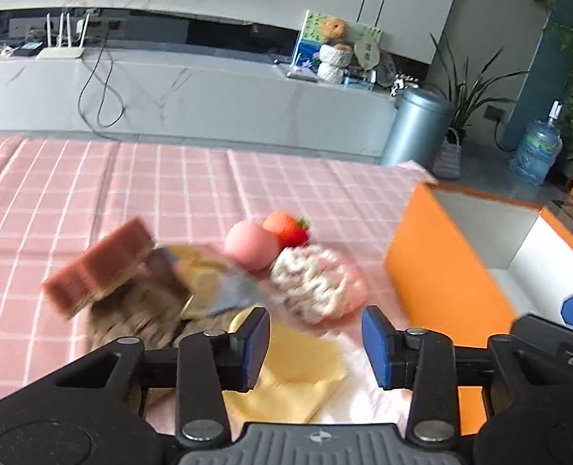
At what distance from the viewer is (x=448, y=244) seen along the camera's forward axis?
1.098ft

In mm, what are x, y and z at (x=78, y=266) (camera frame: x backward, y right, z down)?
(-236, -140, 23)

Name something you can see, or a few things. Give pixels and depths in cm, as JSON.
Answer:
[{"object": "yellow cloth", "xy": [296, 370], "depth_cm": 27.3}, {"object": "pink checked worktop", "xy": [2, 198], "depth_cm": 39.5}]

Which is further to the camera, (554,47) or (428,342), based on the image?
(554,47)

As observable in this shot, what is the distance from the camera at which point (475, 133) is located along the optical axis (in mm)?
2198

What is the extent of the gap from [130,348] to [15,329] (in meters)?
0.270

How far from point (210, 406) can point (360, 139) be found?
179.3 cm

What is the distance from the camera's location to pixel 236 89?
4.913 ft

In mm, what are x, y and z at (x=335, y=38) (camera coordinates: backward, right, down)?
(-1587, 206, -868)

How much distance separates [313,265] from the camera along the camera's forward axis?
0.358 meters

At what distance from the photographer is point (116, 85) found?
53.67 inches

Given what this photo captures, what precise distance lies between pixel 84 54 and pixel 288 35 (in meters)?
0.908

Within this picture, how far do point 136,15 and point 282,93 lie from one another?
0.753m

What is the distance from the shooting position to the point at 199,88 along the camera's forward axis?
1.461m

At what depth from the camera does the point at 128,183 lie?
0.485 m

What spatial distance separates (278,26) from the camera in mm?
1603

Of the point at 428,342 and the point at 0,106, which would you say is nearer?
the point at 428,342

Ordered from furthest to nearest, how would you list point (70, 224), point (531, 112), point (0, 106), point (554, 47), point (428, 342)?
point (531, 112) → point (554, 47) → point (0, 106) → point (70, 224) → point (428, 342)
